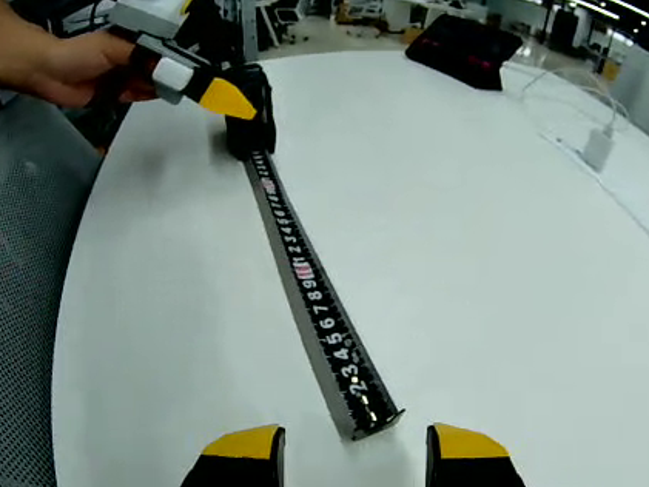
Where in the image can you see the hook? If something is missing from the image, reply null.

[376, 415]

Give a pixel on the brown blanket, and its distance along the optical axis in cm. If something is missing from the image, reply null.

null

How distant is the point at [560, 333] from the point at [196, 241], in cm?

25.8

